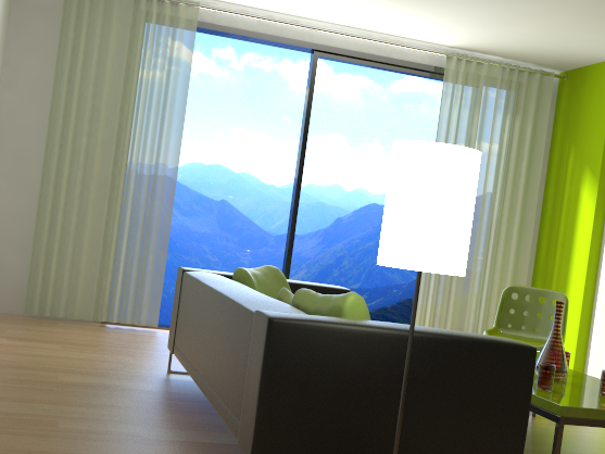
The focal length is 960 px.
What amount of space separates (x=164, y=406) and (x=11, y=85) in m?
3.74

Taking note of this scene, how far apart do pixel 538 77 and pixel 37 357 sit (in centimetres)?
495

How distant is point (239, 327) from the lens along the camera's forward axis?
369 centimetres

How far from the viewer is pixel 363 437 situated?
3288mm

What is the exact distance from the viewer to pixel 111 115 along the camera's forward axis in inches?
295

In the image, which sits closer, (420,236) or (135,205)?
(420,236)

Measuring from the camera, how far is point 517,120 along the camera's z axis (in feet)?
27.3

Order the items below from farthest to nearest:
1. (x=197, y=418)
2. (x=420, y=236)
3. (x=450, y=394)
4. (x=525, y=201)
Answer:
(x=525, y=201)
(x=197, y=418)
(x=450, y=394)
(x=420, y=236)

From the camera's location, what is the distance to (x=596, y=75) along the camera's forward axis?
26.0 ft

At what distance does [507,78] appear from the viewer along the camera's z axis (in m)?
8.27

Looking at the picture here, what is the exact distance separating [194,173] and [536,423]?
9163 millimetres

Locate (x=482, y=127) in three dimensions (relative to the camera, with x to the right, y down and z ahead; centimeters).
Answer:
(155, -85, 824)

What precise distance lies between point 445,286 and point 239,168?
255 inches

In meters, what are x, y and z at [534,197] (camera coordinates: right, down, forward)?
(2.03, -0.26, 8.36)

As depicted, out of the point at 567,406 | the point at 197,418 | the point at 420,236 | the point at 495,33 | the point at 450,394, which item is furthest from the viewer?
the point at 495,33

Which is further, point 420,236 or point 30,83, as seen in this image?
point 30,83

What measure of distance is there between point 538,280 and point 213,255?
660 centimetres

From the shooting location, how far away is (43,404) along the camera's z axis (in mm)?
4345

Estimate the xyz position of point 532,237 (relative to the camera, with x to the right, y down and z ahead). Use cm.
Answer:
(206, 9, 853)

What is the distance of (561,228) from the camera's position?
8.16 m

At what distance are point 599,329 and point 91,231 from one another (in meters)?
4.05

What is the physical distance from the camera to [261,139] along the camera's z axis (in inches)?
559

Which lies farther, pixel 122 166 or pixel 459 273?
pixel 122 166
